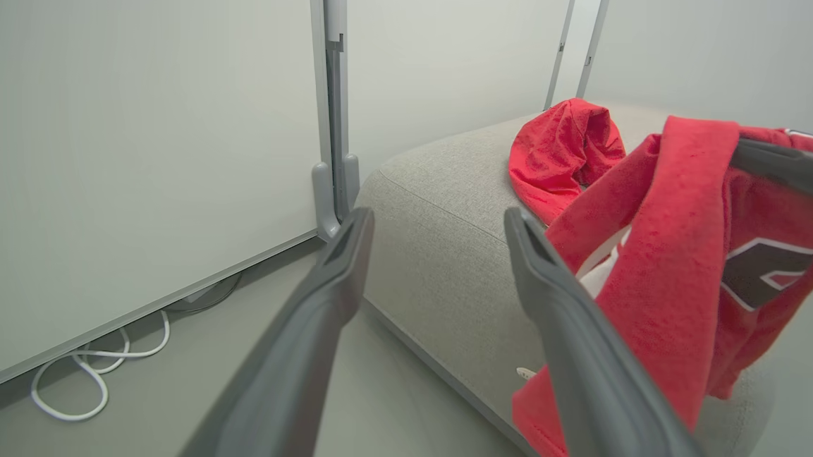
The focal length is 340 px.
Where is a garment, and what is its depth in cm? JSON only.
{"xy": [725, 244], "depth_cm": 14.8}
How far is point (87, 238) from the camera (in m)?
0.467
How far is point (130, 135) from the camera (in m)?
0.467
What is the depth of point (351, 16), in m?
0.667
